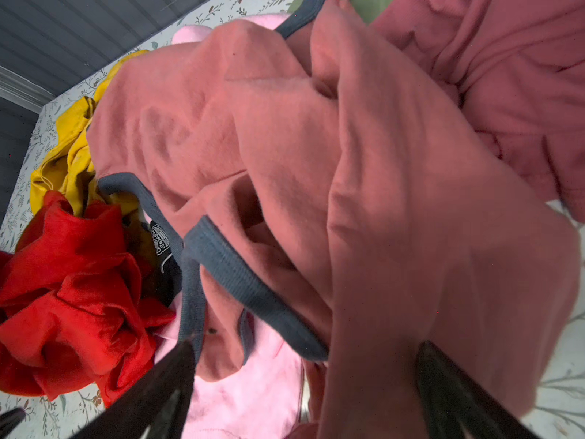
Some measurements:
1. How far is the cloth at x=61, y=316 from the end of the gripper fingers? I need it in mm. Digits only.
177
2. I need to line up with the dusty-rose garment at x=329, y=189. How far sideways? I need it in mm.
right by 11
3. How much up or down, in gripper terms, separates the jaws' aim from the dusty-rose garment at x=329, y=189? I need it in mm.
up by 49
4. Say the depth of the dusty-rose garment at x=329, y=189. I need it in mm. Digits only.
104
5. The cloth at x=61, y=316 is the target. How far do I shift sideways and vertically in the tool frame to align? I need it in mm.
left by 162; down by 44
